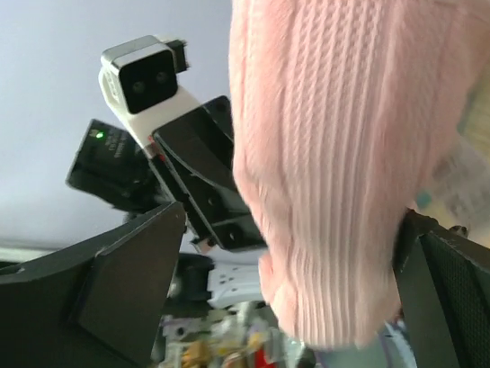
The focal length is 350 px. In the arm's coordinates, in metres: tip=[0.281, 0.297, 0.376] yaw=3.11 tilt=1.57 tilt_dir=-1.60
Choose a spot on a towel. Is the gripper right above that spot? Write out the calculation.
Towel: at (356, 65)
Where the gripper would land: right of the image
Error right in the image ~ 0.065 m (as if seen from straight overhead; perspective puts the point's pixel left of the landing spot)
Error up in the image ~ 0.015 m
Image right, in the arm's axes = (cos(yaw), sin(yaw)) = (cos(3.11), sin(3.11)) = (-1.000, 0.032)
Image up, in the arm's axes = (-sin(yaw), cos(yaw)) = (-0.032, -1.000)
Move = error right * image right + error up * image up = 0.065 * (-1.000, 0.032) + 0.015 * (-0.032, -1.000) = (-0.065, -0.013) m
Target = tip + move = (0.281, 0.297) + (-0.065, -0.013) = (0.216, 0.284) m
Distance to move = sqrt((-0.065)**2 + (-0.013)**2) = 0.066 m
Lined up (within 0.02 m)? 0.066 >= 0.02, so no
